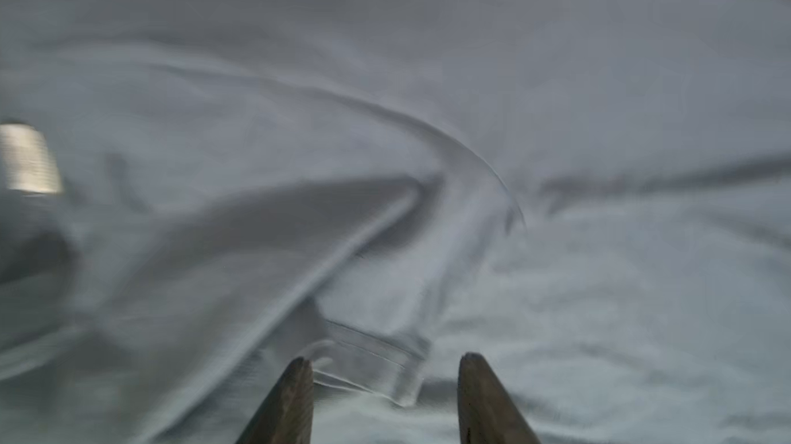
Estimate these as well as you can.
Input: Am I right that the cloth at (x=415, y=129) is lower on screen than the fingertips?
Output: Nope.
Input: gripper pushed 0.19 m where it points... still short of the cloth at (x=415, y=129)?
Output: Nope
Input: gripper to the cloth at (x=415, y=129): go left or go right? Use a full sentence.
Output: Measured against the claw, the cloth at (x=415, y=129) lies right.
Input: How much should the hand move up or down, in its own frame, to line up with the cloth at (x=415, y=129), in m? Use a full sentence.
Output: The tool-frame vertical offset from the gripper line to the cloth at (x=415, y=129) comes out to 0.02 m up.
